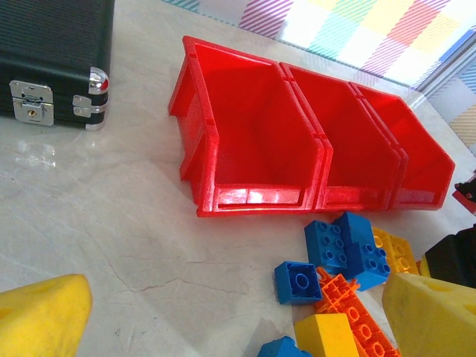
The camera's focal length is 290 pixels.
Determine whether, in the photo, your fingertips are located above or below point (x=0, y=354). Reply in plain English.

In the photo, the fingertips are above point (x=0, y=354).

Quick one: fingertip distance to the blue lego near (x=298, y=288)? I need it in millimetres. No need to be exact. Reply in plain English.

Straight-line range from the fingertips to the blue lego near (x=298, y=288): 172mm.

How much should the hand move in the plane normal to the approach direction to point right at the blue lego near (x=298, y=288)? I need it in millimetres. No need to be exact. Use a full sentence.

To line the gripper up with the blue lego near (x=298, y=288) in its own frame, it should move 54mm to the right and 118mm down.

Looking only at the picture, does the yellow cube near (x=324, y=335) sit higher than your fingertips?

No.

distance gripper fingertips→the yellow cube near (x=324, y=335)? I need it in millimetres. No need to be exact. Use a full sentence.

The gap between the jaw tips and the yellow cube near (x=324, y=335) is about 165mm.

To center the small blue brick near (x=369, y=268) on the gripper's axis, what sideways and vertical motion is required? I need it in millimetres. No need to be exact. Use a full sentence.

To line the gripper up with the small blue brick near (x=369, y=268) in its own frame, it should move 124mm to the right and 118mm down.

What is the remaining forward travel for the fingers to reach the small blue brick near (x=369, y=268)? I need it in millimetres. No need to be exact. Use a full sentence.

The forward distance from the fingertips along the tool axis to the small blue brick near (x=369, y=268) is 136mm.

